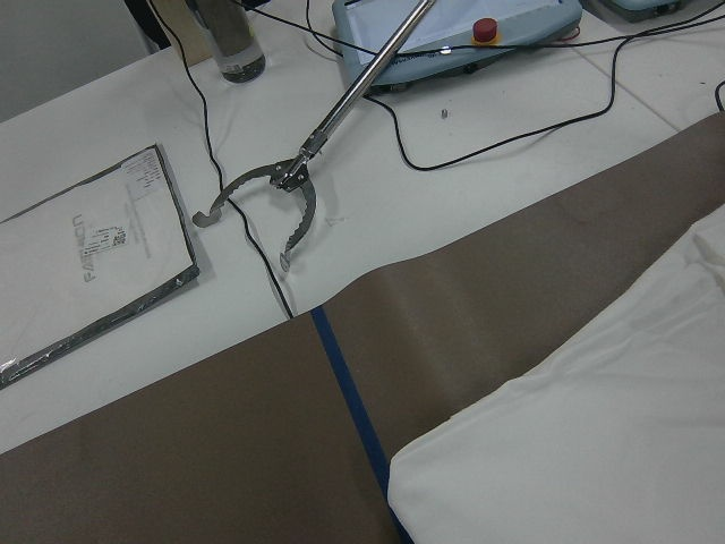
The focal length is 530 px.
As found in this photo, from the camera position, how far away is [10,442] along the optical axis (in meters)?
0.515

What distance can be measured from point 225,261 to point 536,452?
0.396m

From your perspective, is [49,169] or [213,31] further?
[49,169]

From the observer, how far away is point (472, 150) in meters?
0.596

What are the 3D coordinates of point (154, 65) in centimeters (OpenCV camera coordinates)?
(-33.9, -34.2, 85.7)

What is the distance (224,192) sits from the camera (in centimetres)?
62.0

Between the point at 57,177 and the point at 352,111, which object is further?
the point at 57,177

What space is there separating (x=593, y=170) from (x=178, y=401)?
45.0 cm

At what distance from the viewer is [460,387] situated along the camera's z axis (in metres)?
0.336

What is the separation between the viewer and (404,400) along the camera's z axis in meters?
0.339

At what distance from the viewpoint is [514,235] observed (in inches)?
15.33

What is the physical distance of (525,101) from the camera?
0.620 metres

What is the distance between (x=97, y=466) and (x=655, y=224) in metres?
0.422

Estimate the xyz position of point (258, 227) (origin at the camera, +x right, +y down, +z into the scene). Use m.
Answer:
(-0.119, -0.055, 0.602)

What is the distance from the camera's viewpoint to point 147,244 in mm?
623

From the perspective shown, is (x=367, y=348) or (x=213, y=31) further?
(x=213, y=31)

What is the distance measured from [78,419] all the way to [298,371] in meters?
0.170

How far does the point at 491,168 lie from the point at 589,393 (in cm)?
32.1

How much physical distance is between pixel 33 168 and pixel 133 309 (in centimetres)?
36.5

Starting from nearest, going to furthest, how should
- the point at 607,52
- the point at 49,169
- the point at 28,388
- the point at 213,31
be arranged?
the point at 28,388 → the point at 607,52 → the point at 213,31 → the point at 49,169

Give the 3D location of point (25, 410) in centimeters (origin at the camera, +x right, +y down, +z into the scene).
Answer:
(-34.3, 13.8, 53.3)

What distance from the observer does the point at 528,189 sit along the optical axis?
1.794ft

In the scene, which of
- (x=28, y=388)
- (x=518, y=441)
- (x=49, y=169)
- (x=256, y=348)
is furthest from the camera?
(x=49, y=169)
